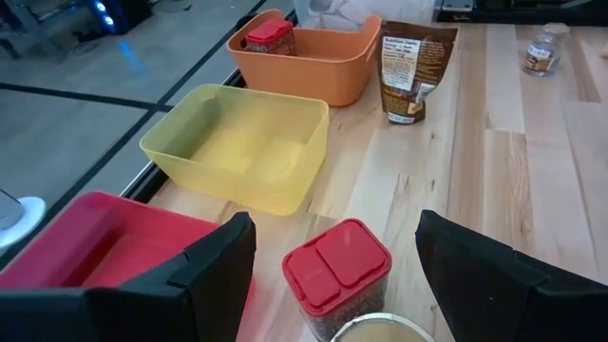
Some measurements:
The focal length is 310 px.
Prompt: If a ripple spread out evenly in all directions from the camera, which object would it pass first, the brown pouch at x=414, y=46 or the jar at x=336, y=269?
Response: the jar

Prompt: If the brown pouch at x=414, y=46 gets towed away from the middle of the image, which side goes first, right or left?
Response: right

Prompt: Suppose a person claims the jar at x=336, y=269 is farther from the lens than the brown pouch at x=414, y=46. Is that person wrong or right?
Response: wrong

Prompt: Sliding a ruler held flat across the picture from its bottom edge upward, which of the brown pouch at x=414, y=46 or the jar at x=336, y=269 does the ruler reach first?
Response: the jar

